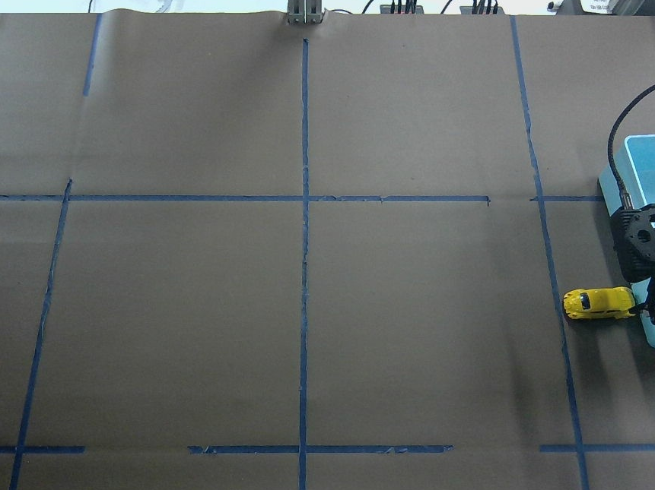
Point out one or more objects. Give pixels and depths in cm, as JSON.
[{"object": "aluminium frame post", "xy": [304, 5], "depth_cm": 99.3}]
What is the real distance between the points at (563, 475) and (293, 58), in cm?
82.4
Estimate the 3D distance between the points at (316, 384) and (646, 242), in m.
0.462
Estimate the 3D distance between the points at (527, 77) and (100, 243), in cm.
81.3
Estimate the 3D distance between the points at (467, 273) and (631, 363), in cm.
27.3
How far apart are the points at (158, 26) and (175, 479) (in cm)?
81.5
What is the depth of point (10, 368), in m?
0.792
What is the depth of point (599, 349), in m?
0.814
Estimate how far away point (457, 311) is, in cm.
83.0
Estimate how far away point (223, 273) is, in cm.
85.0
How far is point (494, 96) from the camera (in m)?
0.975
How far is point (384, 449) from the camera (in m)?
0.758
